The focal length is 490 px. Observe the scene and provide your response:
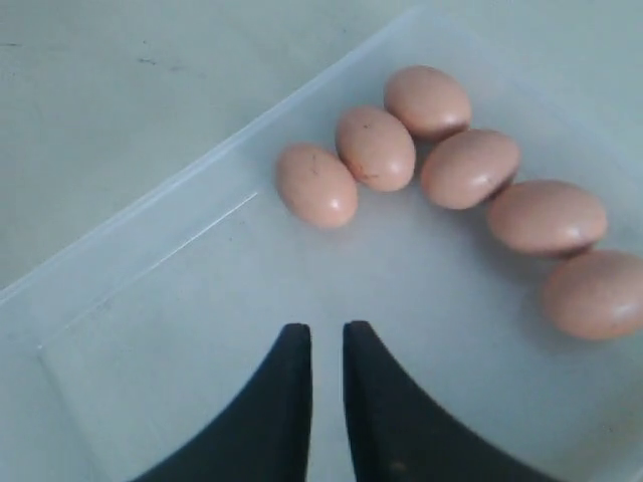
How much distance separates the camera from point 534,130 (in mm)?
325

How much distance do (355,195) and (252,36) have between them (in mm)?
172

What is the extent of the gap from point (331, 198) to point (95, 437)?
18.6 centimetres

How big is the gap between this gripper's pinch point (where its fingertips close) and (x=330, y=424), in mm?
167

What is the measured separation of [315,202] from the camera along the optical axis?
0.888 ft

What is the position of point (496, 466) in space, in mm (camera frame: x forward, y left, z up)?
(62, -22, -31)

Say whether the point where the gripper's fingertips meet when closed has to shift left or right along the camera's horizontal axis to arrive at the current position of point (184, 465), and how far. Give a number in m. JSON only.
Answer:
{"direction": "left", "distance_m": 0.019}

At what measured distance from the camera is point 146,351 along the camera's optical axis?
29.2 centimetres

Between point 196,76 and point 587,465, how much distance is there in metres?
0.341

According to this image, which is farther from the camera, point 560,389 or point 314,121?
point 314,121

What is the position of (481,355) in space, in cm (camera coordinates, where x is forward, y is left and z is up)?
(27.6, -9.0, -7.5)

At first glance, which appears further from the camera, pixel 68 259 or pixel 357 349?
pixel 68 259

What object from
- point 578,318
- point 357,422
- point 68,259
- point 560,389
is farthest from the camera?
point 68,259

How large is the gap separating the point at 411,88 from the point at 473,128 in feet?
0.202

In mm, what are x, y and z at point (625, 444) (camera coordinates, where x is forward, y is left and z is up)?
(255, -156, -115)

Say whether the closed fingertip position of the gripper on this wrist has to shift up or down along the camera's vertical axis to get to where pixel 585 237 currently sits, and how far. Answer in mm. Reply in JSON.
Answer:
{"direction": "up", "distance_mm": 25}

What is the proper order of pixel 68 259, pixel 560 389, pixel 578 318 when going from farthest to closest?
pixel 68 259
pixel 560 389
pixel 578 318

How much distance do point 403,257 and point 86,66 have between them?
276mm

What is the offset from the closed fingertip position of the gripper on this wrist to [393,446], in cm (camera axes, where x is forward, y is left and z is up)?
(-5.2, -0.8, 0.3)

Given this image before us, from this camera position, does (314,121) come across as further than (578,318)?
Yes

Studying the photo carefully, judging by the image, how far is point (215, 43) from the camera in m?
0.375

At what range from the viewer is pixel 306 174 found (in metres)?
0.275

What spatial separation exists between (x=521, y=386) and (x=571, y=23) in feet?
0.846

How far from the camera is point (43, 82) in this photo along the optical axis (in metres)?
0.375

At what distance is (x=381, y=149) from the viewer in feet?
0.902

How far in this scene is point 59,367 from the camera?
0.960ft

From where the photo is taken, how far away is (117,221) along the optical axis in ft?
1.066
